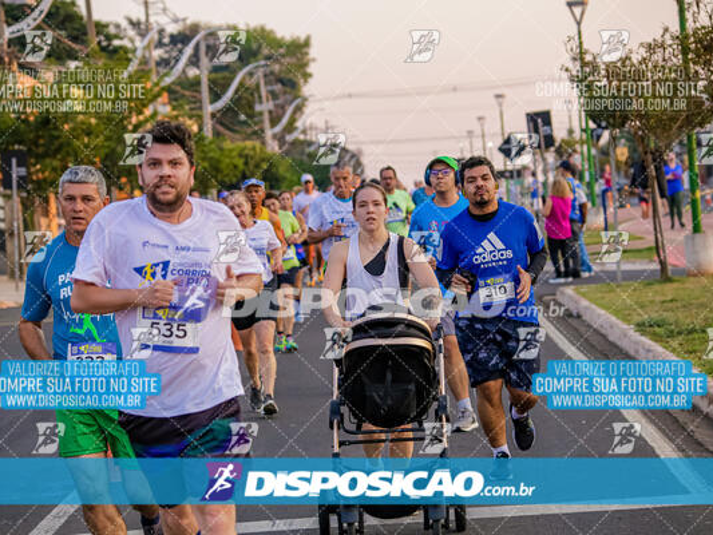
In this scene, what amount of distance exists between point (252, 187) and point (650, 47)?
7.91 meters

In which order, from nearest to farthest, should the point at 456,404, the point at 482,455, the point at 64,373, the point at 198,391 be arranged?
the point at 198,391 → the point at 64,373 → the point at 482,455 → the point at 456,404

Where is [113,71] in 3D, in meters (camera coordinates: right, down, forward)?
(-7.22, -5.81, 30.59)

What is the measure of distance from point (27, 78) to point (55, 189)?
8.96m

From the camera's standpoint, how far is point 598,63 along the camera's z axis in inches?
649

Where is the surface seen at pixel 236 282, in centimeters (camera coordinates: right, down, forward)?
(-49, 6, 419)

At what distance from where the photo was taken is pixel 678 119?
1524cm

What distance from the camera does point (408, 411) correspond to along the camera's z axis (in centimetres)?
517

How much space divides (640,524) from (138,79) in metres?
27.6

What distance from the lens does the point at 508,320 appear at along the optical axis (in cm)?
663

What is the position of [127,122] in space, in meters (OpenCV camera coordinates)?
(-7.21, -4.57, 32.49)

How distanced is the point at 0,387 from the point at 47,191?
2146cm

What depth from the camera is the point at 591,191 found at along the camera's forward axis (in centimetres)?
3270

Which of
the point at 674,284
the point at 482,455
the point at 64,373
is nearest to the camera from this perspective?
the point at 64,373

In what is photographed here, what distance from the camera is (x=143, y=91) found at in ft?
102

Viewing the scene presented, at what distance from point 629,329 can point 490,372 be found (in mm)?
5531

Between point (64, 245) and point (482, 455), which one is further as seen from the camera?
point (482, 455)

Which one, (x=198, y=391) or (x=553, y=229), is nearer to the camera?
(x=198, y=391)

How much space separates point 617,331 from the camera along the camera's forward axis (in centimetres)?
1212

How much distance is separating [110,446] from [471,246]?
9.40 feet

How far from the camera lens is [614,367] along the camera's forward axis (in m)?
10.1

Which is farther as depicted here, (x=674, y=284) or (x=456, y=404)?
(x=674, y=284)

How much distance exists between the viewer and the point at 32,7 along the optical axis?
34.9 meters
